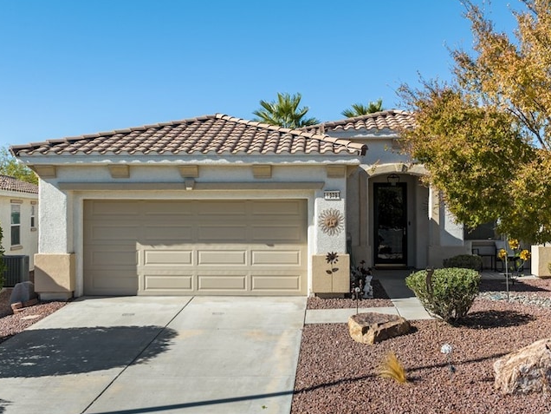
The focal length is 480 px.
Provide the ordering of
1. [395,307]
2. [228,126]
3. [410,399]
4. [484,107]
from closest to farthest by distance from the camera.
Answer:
[410,399], [484,107], [395,307], [228,126]

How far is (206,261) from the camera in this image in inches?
430

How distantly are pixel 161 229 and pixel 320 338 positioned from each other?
4.95 meters

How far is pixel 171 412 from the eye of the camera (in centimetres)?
522

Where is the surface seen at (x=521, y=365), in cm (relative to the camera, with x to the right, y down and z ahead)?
(275, 178, 533)

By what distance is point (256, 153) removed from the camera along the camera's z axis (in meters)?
10.3

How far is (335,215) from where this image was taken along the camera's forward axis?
34.0ft

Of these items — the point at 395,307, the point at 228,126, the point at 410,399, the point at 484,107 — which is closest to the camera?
the point at 410,399

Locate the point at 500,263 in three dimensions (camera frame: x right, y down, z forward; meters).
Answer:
(6.58, 1.65, 13.96)

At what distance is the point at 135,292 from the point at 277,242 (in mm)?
3454

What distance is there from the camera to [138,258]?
11019 mm

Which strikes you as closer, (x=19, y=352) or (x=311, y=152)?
(x=19, y=352)

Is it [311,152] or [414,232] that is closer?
[311,152]

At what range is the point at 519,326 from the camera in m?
7.50

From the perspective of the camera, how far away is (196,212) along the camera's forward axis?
35.9ft

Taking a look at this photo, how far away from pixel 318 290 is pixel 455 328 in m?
3.37

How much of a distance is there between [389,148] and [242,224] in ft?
15.8

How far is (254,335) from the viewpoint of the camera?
315 inches

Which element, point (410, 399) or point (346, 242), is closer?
point (410, 399)

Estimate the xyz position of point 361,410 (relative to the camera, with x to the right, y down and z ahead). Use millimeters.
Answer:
(915, 2151, 5066)

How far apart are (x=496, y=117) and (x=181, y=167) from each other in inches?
257

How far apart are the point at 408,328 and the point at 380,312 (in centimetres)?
166

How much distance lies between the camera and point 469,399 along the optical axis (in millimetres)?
5196
